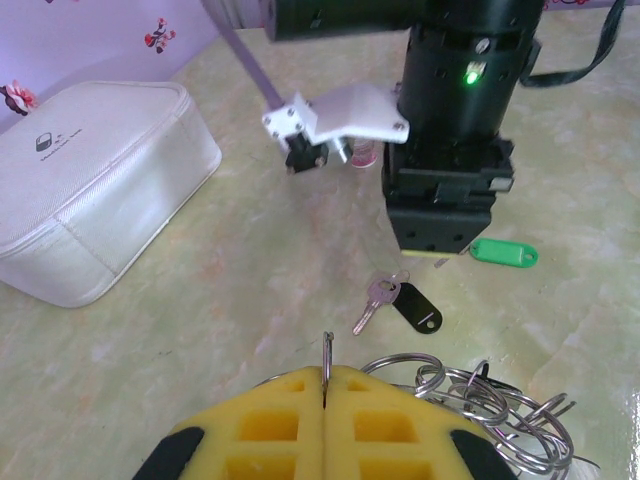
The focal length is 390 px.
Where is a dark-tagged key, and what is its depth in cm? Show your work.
Position in the image: (412, 304)
Endpoints: (399, 292), (437, 330)
Apparent span = √((437 − 399)² + (330 − 292)²) = 54 px
Real span ≈ 4.0 cm
Depth = focal length × real span / apparent span = 390 × 4.0 / 54 = 28.9 cm
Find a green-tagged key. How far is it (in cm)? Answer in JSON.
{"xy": [503, 252], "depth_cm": 30.2}
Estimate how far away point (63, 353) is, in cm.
34.7
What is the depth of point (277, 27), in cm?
14.4
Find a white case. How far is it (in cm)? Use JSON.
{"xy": [101, 165], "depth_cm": 36.5}
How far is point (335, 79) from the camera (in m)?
0.553
